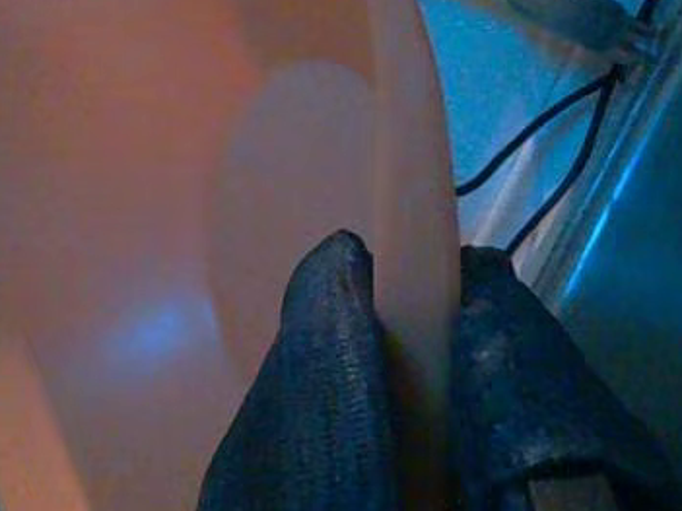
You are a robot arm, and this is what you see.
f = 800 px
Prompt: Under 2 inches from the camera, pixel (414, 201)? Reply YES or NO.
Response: NO.

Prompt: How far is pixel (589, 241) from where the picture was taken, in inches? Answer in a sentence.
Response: The range from the camera to pixel (589, 241) is 16.5 inches.

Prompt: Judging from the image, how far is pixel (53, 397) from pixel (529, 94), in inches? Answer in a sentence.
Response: Taking depth into account, pixel (53, 397) and pixel (529, 94) are 13.4 inches apart.

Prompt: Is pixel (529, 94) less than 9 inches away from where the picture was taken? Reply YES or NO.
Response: NO.

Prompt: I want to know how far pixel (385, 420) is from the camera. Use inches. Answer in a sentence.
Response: The distance between the lens and pixel (385, 420) is 2.6 inches.

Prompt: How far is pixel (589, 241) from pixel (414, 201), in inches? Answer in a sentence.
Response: Pixel (589, 241) and pixel (414, 201) sit about 14.2 inches from each other.

